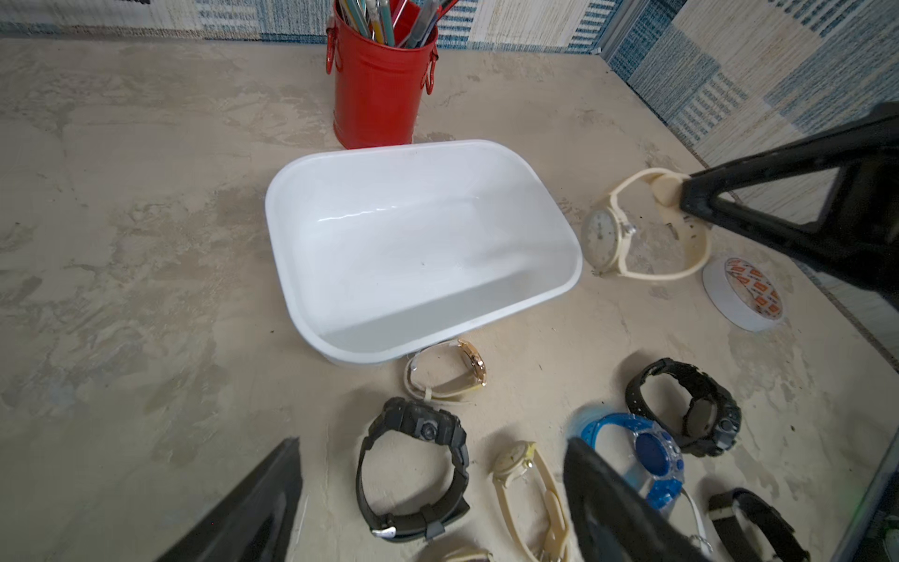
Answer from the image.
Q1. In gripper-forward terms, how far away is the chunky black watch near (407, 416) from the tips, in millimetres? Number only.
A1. 72

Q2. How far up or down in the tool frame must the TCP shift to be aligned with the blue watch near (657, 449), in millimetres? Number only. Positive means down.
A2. 140

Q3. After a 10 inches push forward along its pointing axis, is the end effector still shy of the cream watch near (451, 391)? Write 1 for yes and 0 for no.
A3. 0

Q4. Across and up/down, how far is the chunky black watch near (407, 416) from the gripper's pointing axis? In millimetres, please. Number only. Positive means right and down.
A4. (-17, 72)

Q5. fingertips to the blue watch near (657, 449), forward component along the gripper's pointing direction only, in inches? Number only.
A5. 3.9

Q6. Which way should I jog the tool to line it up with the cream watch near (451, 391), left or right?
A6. right

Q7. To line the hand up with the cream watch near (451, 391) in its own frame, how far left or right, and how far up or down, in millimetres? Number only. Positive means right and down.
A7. (13, 105)

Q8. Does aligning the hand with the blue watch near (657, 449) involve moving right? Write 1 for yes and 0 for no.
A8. 1

